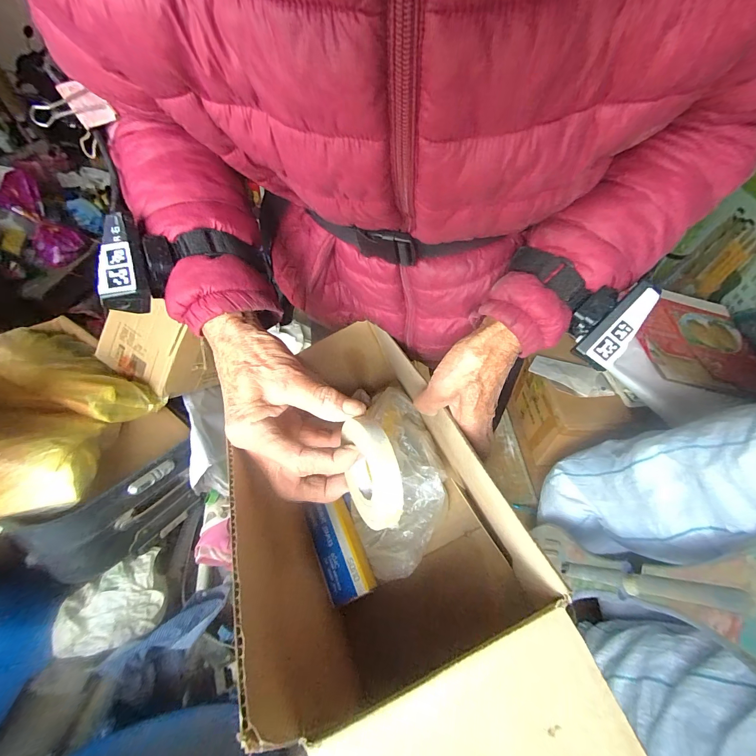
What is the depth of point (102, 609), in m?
0.735
